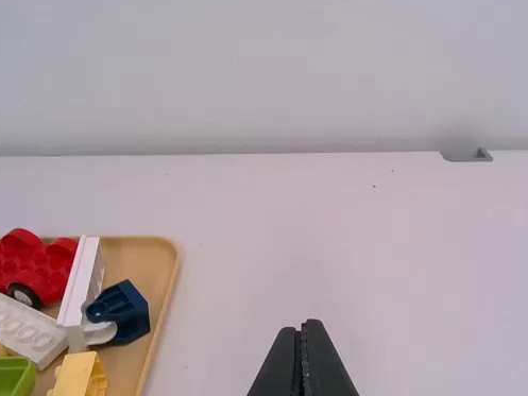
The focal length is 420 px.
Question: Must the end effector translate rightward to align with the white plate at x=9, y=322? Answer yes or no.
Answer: no

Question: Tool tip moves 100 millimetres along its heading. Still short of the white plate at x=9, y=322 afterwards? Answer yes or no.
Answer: yes

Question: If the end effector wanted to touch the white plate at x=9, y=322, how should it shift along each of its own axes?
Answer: 215 millimetres to the left; 145 millimetres down; 162 millimetres forward

